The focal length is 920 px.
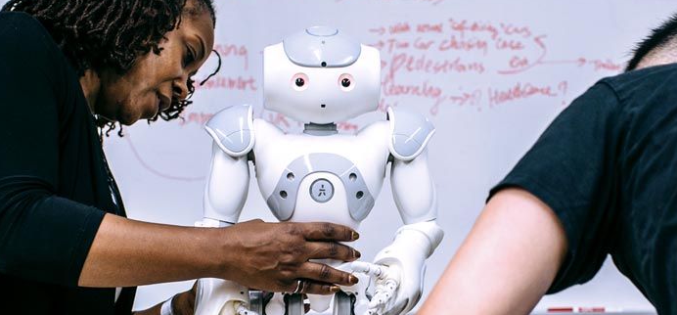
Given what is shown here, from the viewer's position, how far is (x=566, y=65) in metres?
1.99

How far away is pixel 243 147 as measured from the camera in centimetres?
136

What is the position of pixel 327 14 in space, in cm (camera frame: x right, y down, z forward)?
(-2, -31, 198)

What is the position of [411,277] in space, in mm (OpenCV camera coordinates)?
(102, 168, 1291)

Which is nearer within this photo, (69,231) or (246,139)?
(69,231)

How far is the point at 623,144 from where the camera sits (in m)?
0.75

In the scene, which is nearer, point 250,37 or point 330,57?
point 330,57

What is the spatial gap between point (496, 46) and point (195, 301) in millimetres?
929

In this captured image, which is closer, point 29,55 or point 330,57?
point 29,55

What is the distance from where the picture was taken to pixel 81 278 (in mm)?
1066

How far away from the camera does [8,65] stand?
1.07 m

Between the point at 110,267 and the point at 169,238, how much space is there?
0.08 metres

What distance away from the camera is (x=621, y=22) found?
2.00 meters

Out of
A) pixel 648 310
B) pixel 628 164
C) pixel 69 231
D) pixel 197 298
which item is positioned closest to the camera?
pixel 628 164

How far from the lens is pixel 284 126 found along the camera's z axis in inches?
77.5

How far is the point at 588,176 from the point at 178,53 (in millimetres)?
754

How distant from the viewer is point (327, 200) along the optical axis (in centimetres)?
133

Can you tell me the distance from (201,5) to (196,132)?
0.63 meters

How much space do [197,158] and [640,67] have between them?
1.17 m

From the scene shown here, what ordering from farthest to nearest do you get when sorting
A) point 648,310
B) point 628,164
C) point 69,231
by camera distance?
point 648,310 > point 69,231 > point 628,164

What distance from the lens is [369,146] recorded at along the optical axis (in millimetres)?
1372

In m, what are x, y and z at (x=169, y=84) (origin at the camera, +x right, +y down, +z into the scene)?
(-0.24, -0.11, 1.34)

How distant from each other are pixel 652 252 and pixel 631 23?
4.53 feet
